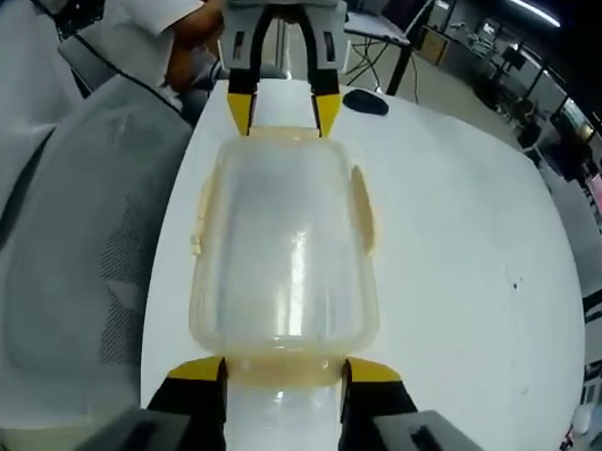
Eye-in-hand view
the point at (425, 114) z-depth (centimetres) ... 52.3
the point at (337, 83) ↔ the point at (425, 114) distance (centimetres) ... 49.2
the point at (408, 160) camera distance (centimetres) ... 40.2
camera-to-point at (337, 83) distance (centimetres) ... 17.5
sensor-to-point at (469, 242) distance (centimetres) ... 33.5
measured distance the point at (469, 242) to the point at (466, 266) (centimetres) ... 5.0
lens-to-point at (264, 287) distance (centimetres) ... 18.3
